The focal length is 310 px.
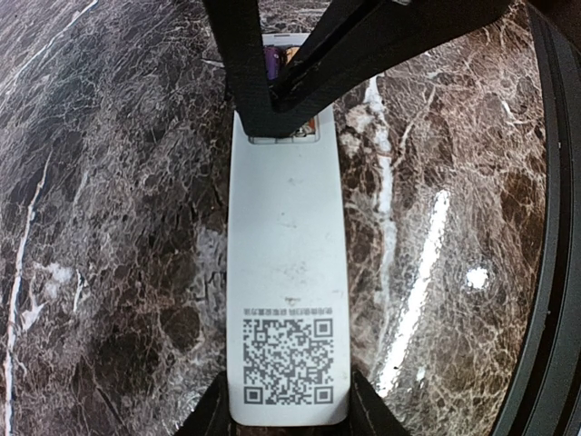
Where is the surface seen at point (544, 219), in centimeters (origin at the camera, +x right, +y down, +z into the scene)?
(11.8, 0.0, 10.6)

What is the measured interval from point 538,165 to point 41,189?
9.87 inches

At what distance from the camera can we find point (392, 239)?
4.32 inches

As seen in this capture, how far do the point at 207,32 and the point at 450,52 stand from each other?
0.135 m

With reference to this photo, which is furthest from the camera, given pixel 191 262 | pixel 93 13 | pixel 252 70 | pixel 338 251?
pixel 93 13

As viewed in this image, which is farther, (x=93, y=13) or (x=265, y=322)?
(x=93, y=13)

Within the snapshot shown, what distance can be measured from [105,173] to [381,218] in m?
0.121

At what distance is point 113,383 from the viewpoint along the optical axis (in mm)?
100

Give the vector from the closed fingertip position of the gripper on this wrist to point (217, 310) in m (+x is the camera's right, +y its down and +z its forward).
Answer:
(-0.026, -0.022, 0.014)

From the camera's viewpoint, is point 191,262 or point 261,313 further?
point 191,262

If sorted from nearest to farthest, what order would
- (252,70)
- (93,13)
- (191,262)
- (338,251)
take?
(252,70) → (338,251) → (191,262) → (93,13)

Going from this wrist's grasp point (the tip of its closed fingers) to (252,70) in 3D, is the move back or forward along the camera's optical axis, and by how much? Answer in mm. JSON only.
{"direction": "back", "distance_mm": 25}

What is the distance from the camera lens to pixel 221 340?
0.339 feet

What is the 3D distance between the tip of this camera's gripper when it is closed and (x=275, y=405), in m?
0.017

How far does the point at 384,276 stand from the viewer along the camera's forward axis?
0.106 meters

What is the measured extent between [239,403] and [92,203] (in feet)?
0.346

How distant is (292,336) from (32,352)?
126 millimetres

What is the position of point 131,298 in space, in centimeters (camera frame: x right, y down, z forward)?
(-5.9, 3.1, 11.0)

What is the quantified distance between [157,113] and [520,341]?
0.620 feet

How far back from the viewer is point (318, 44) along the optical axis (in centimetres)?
8.0

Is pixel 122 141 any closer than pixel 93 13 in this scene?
Yes

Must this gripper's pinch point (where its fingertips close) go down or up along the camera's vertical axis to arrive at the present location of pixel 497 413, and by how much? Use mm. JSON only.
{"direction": "down", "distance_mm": 22}

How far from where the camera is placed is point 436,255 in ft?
0.349

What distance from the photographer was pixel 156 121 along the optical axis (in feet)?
0.437

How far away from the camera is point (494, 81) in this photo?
129 millimetres

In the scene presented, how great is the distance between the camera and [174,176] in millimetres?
123

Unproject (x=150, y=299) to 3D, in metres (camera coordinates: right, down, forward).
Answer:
(-0.051, 0.031, 0.109)
